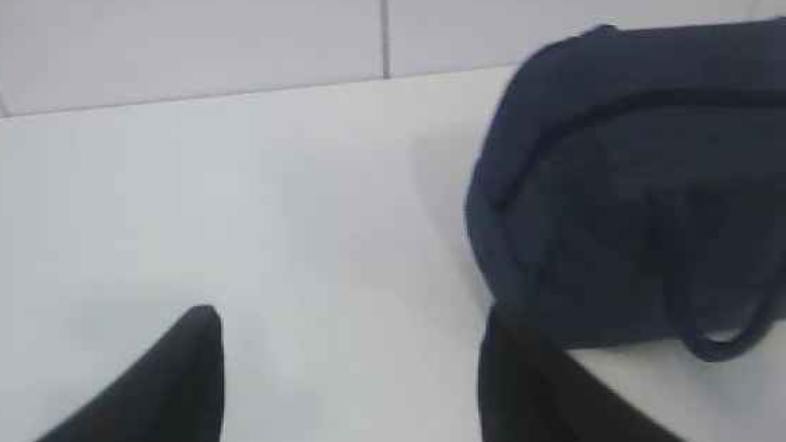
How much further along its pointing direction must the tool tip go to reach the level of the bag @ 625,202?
7 in

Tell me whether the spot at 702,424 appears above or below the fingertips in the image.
below

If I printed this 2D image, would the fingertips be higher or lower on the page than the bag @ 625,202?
lower

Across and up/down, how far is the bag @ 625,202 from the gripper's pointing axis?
5 in right / 2 in down

